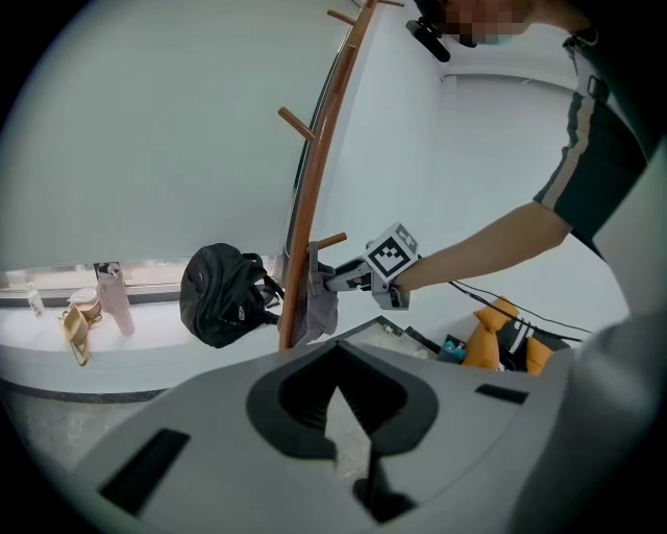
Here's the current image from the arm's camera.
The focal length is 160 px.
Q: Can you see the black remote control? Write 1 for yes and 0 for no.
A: 0
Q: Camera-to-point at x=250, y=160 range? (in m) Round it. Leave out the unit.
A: 0.55
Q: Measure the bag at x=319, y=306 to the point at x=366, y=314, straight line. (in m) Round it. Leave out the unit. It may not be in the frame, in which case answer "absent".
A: 1.16
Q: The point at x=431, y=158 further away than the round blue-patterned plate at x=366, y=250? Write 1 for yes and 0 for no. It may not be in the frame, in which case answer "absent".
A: absent
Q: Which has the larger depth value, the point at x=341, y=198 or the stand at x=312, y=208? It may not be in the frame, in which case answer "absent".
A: point at x=341, y=198
